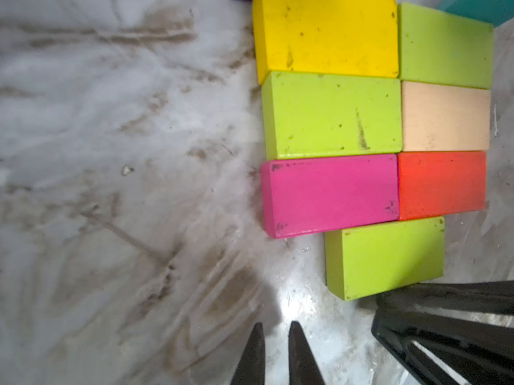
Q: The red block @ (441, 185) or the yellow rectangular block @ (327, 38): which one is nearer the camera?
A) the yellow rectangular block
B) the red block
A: A
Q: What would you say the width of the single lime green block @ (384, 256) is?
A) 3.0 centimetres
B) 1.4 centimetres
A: A
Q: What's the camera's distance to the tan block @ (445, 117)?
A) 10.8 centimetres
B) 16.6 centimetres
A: A
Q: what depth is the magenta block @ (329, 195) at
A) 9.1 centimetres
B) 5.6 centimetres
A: A
